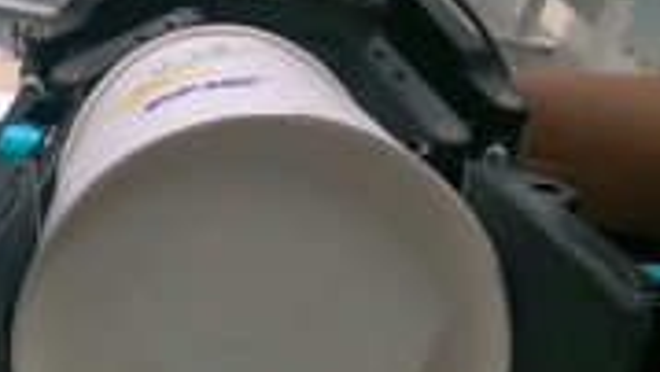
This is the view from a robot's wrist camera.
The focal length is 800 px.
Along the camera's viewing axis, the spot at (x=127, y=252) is 0.078 m out.
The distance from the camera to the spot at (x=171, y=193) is 0.077 m.
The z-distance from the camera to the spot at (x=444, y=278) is 0.085 m.
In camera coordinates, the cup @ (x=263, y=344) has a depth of 0.082 m.
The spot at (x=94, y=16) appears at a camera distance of 0.205 m.
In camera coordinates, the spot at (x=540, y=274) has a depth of 0.092 m.
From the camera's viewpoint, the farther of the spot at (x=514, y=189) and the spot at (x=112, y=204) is the spot at (x=514, y=189).
